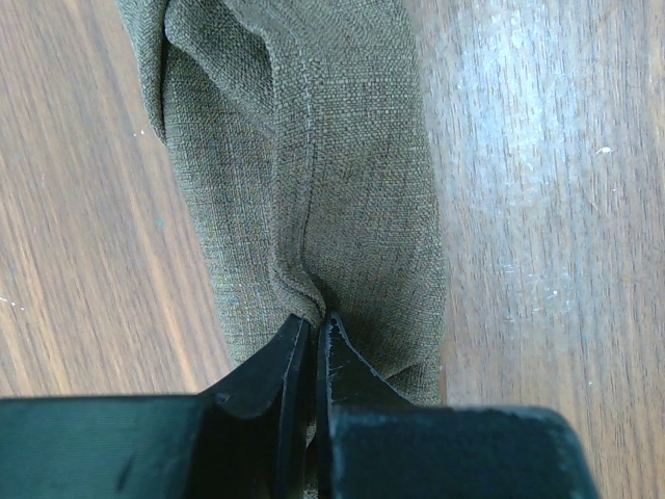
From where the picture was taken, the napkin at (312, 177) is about 131 millimeters away.
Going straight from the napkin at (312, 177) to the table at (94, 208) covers 104 millimeters.
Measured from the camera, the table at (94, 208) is 171 millimeters away.
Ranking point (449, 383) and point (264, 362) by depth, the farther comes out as point (449, 383).
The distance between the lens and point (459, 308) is 147 millimeters.
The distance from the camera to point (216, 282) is 153 millimeters.
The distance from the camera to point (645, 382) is 138 millimeters.
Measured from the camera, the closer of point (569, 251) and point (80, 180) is point (569, 251).
